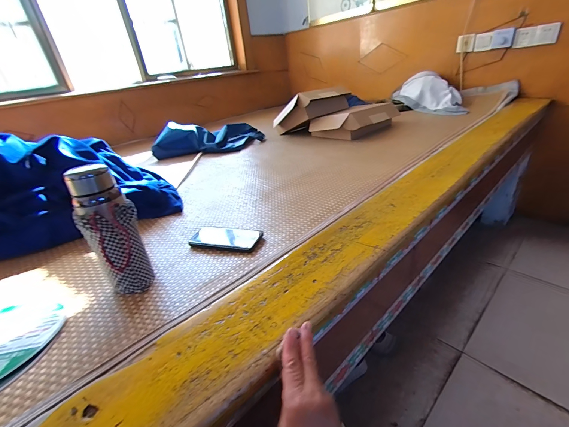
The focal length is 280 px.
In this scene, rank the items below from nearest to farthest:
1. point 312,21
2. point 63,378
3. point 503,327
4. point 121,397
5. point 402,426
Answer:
point 121,397 → point 63,378 → point 402,426 → point 503,327 → point 312,21

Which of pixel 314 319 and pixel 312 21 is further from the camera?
pixel 312 21

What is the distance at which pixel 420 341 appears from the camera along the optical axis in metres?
1.046

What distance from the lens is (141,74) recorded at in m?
1.875

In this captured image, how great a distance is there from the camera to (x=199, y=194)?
91.9cm

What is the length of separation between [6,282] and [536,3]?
230.6cm

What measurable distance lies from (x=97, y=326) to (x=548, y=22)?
7.100ft

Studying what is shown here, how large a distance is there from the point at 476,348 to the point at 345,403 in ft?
1.787

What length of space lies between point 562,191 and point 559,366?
1.066 metres

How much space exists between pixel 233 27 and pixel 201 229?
221.2cm

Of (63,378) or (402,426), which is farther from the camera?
(402,426)

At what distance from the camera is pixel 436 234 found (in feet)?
2.492

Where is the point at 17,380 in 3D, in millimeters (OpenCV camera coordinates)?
(-358, 224, 369)

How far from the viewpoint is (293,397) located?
0.294 metres

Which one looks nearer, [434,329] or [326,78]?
[434,329]

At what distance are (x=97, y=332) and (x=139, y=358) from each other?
11.8cm

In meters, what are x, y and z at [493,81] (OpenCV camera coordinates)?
(1.217, -0.767, 1.604)

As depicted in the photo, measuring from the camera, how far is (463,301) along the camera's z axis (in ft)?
3.882

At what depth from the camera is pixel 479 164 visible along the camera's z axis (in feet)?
2.625

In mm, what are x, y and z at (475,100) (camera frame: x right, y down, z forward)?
(1093, -648, 1573)

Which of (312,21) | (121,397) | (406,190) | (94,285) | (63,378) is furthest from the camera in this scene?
(312,21)

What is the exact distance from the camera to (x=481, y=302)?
118.2 centimetres

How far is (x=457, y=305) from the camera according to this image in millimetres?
1167
